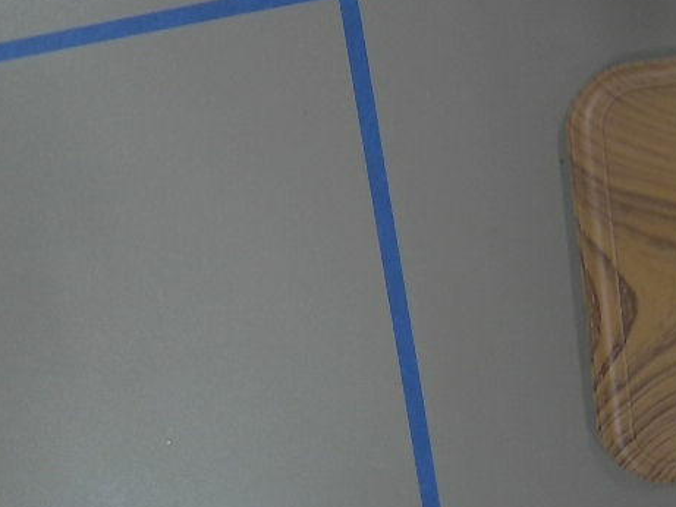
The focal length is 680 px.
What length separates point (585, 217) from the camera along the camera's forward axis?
13.57 inches

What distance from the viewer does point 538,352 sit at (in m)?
0.365

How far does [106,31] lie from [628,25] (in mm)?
278

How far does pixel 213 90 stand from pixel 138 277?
0.113 m

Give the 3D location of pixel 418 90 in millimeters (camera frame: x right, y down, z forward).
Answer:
(43, -87, 357)

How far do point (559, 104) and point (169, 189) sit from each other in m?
0.215

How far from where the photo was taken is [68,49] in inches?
14.85

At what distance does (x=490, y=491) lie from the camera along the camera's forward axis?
0.377 m

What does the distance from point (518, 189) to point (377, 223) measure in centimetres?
7.7

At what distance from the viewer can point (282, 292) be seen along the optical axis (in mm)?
379

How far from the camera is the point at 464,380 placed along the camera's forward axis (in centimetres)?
37.2

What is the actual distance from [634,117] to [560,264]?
0.084 m

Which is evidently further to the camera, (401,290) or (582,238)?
(401,290)

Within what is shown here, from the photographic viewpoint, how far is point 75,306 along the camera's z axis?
39.4 cm

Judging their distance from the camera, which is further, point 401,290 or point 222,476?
point 222,476

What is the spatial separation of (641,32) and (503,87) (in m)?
0.075

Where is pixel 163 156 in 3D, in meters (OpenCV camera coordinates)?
(-0.096, -0.054, 0.378)

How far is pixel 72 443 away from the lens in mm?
403

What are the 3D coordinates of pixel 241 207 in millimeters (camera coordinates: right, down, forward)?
(-53, -25, 376)

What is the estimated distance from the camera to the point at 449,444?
37.7 centimetres

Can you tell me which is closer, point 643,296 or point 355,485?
point 643,296
